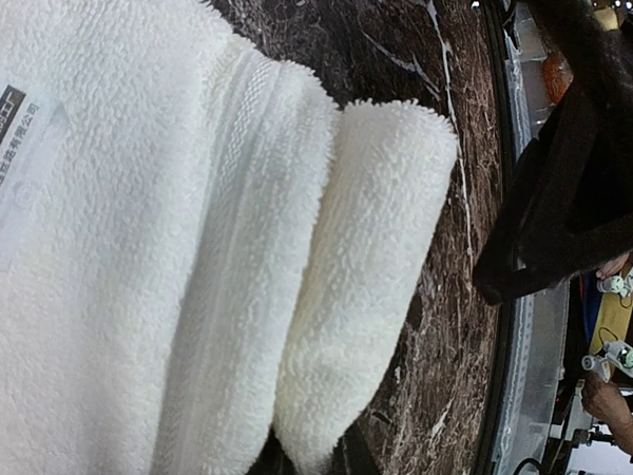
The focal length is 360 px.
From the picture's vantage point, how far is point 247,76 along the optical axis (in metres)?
0.09

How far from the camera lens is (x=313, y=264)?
0.08 metres

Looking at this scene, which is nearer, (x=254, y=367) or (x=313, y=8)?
(x=254, y=367)

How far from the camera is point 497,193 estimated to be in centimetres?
25.4

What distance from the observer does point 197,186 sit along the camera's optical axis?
78 mm

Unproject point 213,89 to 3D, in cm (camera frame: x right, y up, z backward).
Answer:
(-2.5, 3.6, -8.1)

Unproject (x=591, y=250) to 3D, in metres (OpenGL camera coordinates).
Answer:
(0.073, -0.003, -0.077)

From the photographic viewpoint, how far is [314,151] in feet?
0.27

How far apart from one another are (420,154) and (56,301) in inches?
3.27

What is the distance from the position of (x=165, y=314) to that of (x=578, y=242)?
0.10 m

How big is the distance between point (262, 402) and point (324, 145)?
0.195 feet

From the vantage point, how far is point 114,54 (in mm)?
62

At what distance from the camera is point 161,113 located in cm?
7.1

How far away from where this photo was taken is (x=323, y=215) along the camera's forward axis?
80 millimetres

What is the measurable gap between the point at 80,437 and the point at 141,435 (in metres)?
0.01

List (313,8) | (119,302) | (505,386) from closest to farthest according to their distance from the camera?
1. (119,302)
2. (313,8)
3. (505,386)

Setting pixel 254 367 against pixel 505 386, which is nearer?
pixel 254 367

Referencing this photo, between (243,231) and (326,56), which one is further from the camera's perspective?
(326,56)

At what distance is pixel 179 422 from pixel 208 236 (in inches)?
1.67

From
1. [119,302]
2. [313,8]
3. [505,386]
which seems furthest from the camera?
[505,386]

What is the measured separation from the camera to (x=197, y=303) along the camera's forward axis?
2.98 inches

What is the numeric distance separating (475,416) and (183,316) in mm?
233

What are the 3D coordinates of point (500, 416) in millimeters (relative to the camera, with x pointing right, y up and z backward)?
(166, -159, -268)
